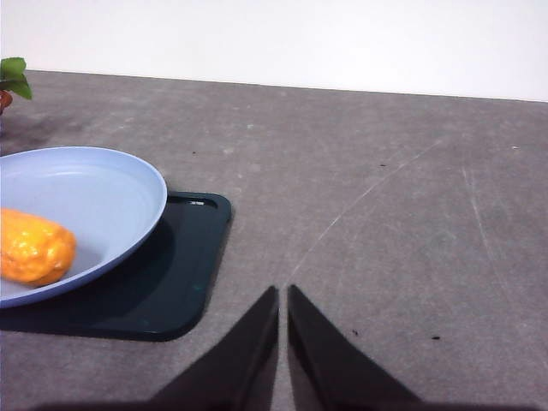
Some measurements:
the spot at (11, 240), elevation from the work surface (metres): 0.05
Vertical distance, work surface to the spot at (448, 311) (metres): 0.00
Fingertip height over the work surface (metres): 0.12
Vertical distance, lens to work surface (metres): 0.21
